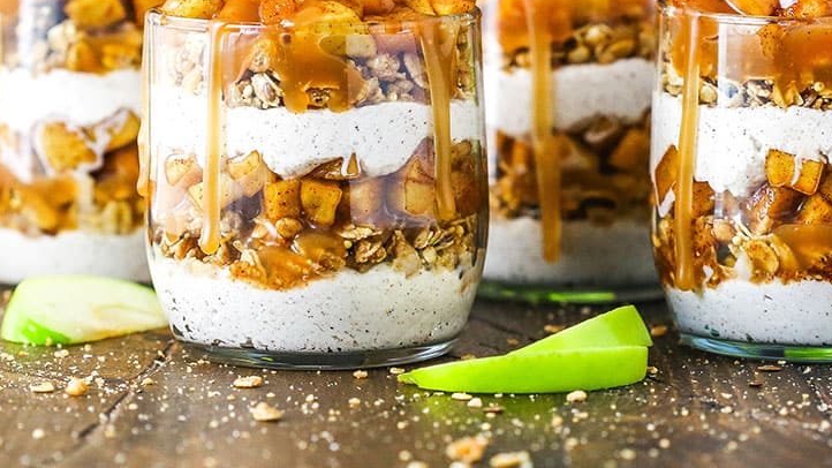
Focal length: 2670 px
distance the surface at (251,60) and the glass rim at pixel (816,20)
Answer in cm. Just the number.
Answer: 14.1
Please compute the straight-line distance between the surface at (424,66) and the apple slice peel at pixel (552,361). Answer in cm. Just the number.
Answer: 8.0
Camera distance of the apple slice peel at pixel (552,361)? Answer in cm. Just the number.
Answer: 66.3
Next, the distance between the dessert in foreground glass at pixel (314,160) and the surface at (611,22). Answer in cm. Just the number.
Answer: 11.9
